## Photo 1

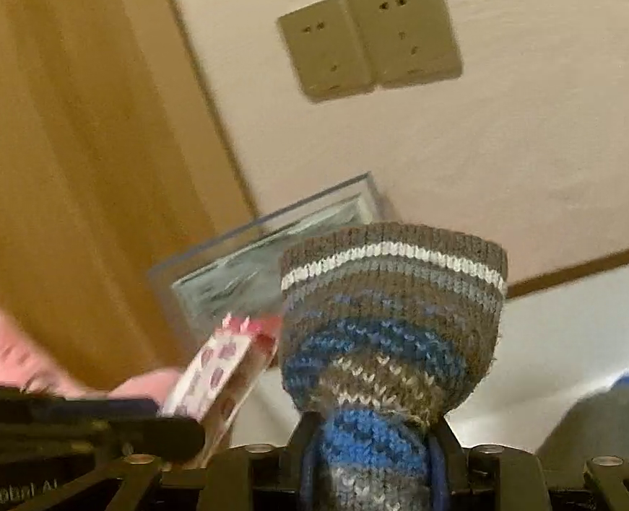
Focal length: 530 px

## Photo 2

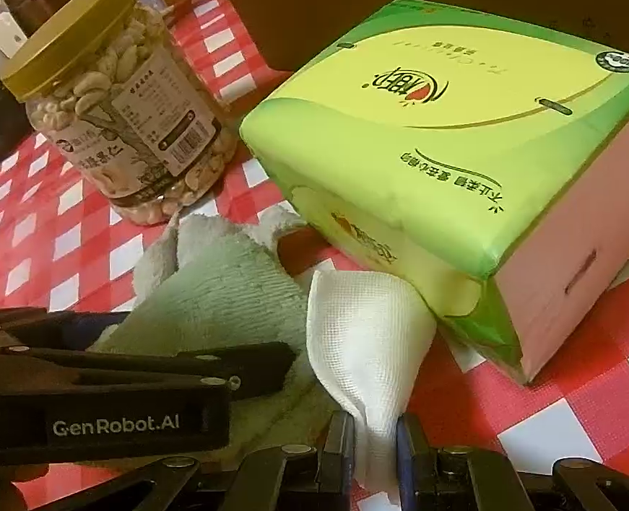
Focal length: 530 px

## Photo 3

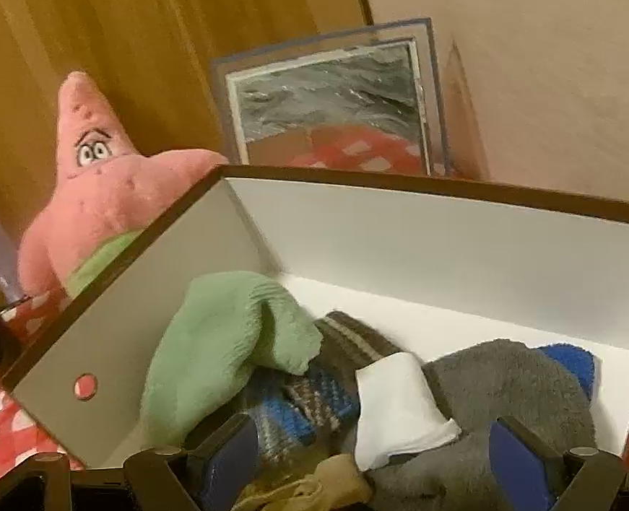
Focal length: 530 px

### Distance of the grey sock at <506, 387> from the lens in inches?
11.3 in

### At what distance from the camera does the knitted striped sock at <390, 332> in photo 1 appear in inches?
5.2 in

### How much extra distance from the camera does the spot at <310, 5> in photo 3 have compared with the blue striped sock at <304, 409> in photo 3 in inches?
10.1 in

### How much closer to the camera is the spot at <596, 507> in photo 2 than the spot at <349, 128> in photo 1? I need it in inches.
16.2 in

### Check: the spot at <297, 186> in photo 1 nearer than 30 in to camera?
yep

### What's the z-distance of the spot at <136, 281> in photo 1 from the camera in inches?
22.1 in

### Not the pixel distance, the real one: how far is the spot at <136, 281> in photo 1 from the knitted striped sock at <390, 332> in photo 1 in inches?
18.9 in

